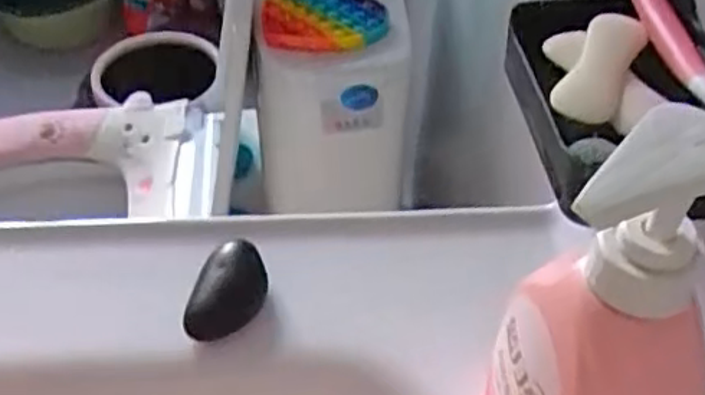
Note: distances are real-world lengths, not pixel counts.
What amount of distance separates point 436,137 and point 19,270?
0.755m

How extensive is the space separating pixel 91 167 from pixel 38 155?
8.6cm

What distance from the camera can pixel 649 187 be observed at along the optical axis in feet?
0.722

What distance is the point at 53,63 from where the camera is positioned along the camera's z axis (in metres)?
2.123

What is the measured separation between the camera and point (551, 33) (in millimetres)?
405

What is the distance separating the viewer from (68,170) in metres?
1.254

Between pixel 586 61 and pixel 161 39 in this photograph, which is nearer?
pixel 586 61

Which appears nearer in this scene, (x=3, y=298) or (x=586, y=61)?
(x=586, y=61)

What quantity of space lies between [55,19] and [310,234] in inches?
85.84

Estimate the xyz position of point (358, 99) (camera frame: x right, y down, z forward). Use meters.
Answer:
(0.006, -0.095, 0.775)

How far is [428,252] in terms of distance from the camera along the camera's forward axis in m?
0.477

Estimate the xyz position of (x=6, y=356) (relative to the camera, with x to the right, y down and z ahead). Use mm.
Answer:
(-185, 85, 424)

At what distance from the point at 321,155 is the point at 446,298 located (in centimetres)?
39.4

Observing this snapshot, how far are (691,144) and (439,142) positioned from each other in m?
0.907

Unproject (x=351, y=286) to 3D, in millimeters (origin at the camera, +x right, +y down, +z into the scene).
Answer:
(-1, 52, 472)

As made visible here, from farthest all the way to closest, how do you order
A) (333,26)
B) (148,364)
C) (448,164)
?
(448,164) > (333,26) > (148,364)

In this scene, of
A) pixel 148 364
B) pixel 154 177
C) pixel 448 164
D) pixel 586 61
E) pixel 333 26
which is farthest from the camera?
pixel 154 177

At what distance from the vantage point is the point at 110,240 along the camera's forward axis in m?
0.468

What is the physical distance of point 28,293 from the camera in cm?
44.3

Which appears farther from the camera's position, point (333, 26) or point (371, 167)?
point (371, 167)

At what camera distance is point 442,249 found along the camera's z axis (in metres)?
0.478

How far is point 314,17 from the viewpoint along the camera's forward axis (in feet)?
2.608

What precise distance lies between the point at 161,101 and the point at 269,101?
0.554 meters
